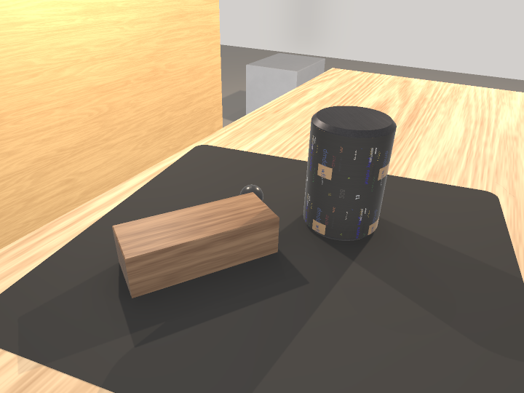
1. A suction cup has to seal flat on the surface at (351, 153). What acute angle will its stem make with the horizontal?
0°
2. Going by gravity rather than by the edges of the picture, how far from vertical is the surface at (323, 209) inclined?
0°
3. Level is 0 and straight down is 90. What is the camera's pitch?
30°
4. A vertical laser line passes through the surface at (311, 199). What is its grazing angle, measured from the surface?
0°
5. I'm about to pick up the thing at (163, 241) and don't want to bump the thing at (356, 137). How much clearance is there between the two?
45 millimetres
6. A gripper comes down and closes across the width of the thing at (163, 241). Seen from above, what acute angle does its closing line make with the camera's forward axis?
28°
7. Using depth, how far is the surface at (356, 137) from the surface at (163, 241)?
174 millimetres
